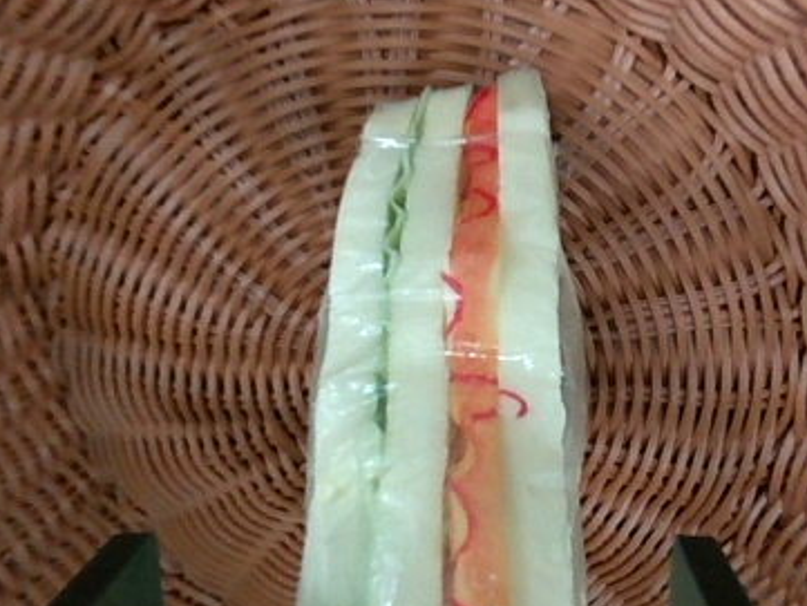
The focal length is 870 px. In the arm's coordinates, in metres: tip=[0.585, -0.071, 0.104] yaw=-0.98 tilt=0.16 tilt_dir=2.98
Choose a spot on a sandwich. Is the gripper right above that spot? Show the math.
Sandwich: at (448, 394)
Going straight down, the gripper lands at: (422, 549)
Offset right in the picture ≈ 0.003 m
Offset up in the picture ≈ 0.026 m
Picture right, in the arm's axes = (cos(yaw), sin(yaw)) = (cos(-0.98), sin(-0.98)) = (0.557, -0.830)
Picture up, in the arm's axes = (-sin(yaw), cos(yaw)) = (0.830, 0.557)
Move = offset right × picture right + offset up × picture up = 0.003 × (0.557, -0.830) + 0.026 × (0.830, 0.557) = (0.023, 0.012) m
New position = tip + move = (0.585, -0.071) + (0.023, 0.012) = (0.608, -0.059) m
Distance to move = √(0.023² + 0.012²) = 0.026 m
Lined up (within 0.02 m)? 0.026 ≥ 0.02, so no
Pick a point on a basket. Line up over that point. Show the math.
Basket: at (34, 171)
Going straight down, the gripper lands at: (422, 549)
Offset right in the picture ≈ -0.124 m
Offset up in the picture ≈ 0.056 m
Picture right, in the arm's axes = (cos(yaw), sin(yaw)) = (cos(-0.98), sin(-0.98)) = (0.557, -0.830)
Picture up, in the arm's axes = (-sin(yaw), cos(yaw)) = (0.830, 0.557)
Move = offset right × picture right + offset up × picture up = -0.124 × (0.557, -0.830) + 0.056 × (0.830, 0.557) = (-0.023, 0.134) m
New position = tip + move = (0.585, -0.071) + (-0.023, 0.134) = (0.562, 0.063) m
Distance to move = √((-0.023)² + 0.134²) = 0.136 m
Lined up already (within 0.02 m)? 0.136 ≥ 0.02, so no
